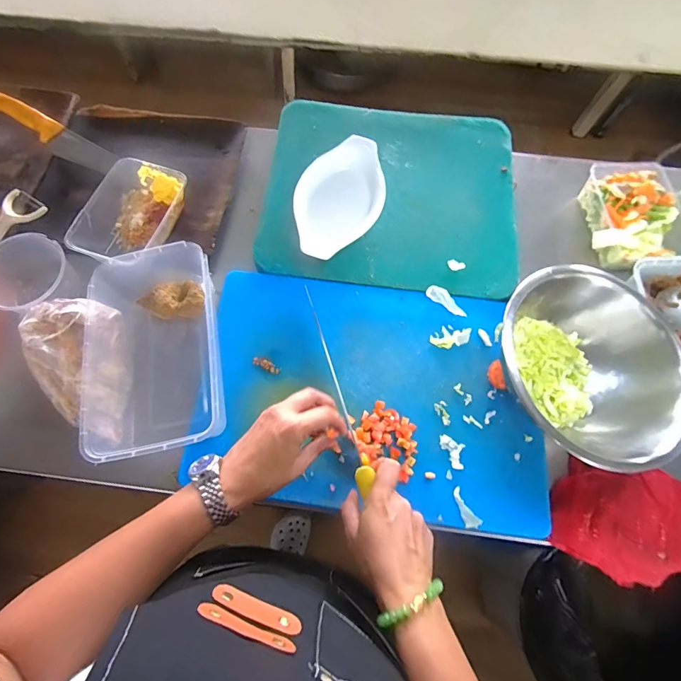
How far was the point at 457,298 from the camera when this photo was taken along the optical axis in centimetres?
58.9

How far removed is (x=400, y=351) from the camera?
1.836 feet

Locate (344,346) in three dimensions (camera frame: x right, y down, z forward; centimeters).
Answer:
(0.3, 0.7, 55.5)

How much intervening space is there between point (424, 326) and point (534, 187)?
1.240 feet

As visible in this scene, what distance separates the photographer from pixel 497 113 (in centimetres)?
194.7

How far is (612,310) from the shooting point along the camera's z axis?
0.49 meters

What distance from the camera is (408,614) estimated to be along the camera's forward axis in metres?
0.34

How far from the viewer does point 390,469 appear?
16.72 inches

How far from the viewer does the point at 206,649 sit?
22.3cm

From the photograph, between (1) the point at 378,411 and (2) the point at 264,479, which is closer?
(2) the point at 264,479

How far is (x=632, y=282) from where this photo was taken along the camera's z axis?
572 millimetres

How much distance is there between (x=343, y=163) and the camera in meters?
0.62

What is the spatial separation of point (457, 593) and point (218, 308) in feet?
3.42

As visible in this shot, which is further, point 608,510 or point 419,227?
point 419,227

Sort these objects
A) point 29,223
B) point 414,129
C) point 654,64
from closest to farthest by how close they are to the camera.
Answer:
1. point 654,64
2. point 29,223
3. point 414,129

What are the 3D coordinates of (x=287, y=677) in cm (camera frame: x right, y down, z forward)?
(-3.0, 18.4, 22.5)

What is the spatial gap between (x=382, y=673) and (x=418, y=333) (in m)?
0.38

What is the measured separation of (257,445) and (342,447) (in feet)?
0.54

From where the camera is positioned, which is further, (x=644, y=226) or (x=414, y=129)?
(x=414, y=129)

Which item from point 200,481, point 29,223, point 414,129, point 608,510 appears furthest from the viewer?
point 414,129

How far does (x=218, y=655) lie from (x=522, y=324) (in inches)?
19.22

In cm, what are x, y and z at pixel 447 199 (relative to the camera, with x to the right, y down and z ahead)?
(16.8, -22.5, 64.2)

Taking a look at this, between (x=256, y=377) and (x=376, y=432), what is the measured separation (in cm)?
17.0
